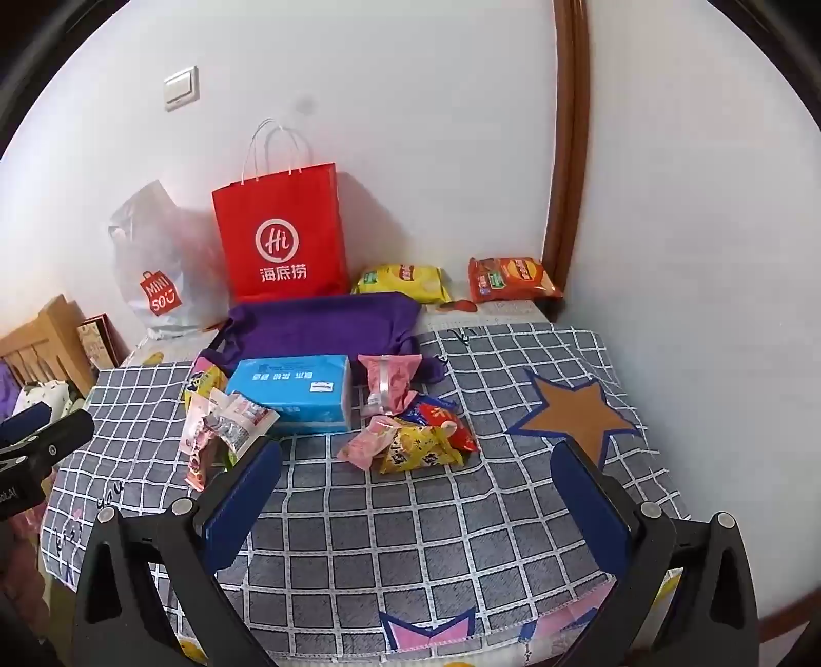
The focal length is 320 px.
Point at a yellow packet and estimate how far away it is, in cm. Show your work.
Location: (423, 283)
Opposite edges: (359, 280), (444, 285)
Apparent span = sqrt((444 - 359)^2 + (285 - 280)^2) = 85 px
Actual span: about 16.7 cm
Distance = focal length * actual span / apparent span = 320 * 16.7 / 85 = 62.9 cm
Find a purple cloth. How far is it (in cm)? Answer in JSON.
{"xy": [352, 325], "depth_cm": 54.4}
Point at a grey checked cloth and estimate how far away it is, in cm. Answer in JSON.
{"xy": [343, 545], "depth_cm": 24.8}
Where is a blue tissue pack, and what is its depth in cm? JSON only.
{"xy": [309, 390], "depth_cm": 33.8}
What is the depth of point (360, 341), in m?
0.51
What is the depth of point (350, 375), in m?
0.40
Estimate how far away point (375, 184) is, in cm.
56.8
